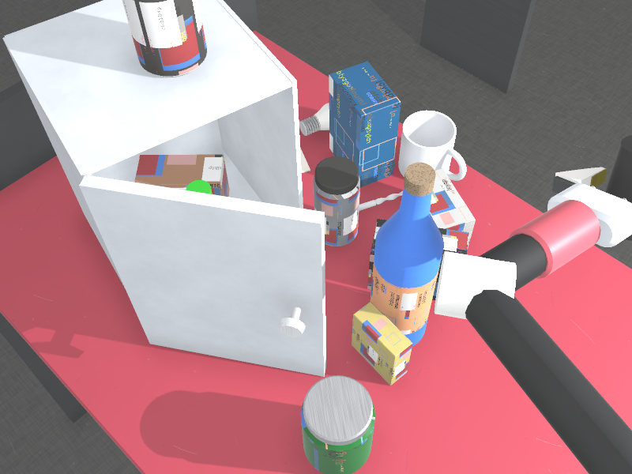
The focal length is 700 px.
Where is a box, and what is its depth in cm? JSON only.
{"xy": [363, 121], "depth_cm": 95.4}
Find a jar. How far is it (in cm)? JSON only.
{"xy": [337, 198], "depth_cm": 91.2}
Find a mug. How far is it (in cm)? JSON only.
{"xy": [430, 135], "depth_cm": 108.8}
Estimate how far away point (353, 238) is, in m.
1.002
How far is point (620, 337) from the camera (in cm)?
91.0
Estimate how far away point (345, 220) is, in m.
0.952
